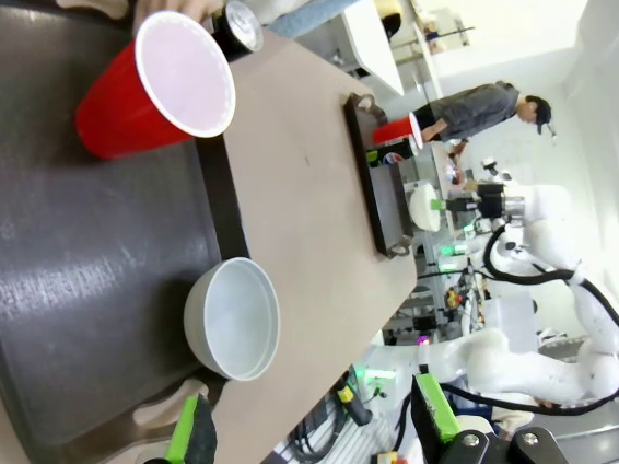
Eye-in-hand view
Input: Identify the one closer to the camera: the point at (217, 359) or the point at (525, 35).
Output: the point at (217, 359)
Input: the camera and the point at (23, 291) less than 140 millimetres apart?
Output: no
Input: Straight-line distance, the point at (525, 35) to the point at (327, 421) in millimeters? Don't use digits.
Output: four thousand thirty millimetres
Input: Who is nearer to the camera, the point at (208, 241) or the point at (327, 421)?
Output: the point at (208, 241)
